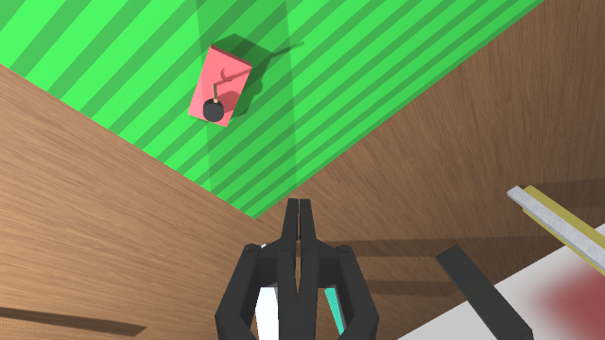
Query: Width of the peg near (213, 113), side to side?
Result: 32mm.
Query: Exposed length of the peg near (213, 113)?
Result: 19mm.
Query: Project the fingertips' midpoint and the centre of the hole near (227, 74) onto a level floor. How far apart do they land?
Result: 31mm.
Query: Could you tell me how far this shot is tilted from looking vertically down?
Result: 41°.
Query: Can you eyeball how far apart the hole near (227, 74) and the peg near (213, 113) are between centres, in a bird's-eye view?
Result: 60mm.
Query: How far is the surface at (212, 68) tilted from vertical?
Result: 90°.
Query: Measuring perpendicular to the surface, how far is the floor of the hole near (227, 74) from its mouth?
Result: 3mm.
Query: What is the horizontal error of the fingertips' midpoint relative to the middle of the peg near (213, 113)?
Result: 88mm.
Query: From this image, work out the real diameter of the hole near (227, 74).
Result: 22mm.
